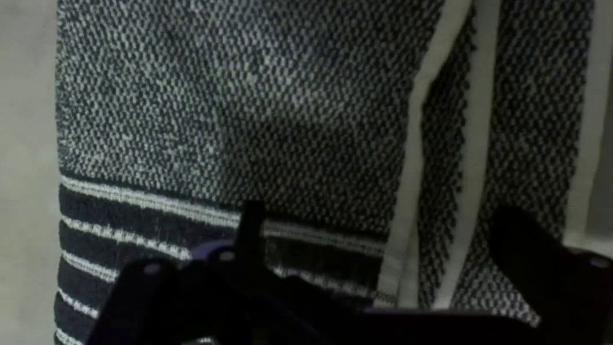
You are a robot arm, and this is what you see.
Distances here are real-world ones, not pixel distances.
Find the distance between the point at (18, 69) and the point at (461, 59). Reply in plain English.
Answer: Around 259 mm.
For this image, determine the depth of the point at (398, 52). Reply in plain English.
Answer: It's 148 mm away.
In the actual world, the point at (61, 135) is how far from the point at (398, 144)? Reply in plain English.
Answer: approx 155 mm
please estimate depth for the point at (461, 59)
Reply in plain English.
Answer: 149 mm.
Of the two, the point at (61, 135) and the point at (18, 69), which is closest to the camera? Reply in plain English.
Answer: The point at (61, 135).
Which is nearer in depth, the point at (160, 216) or the point at (398, 144)? Reply in plain English.
Answer: the point at (398, 144)
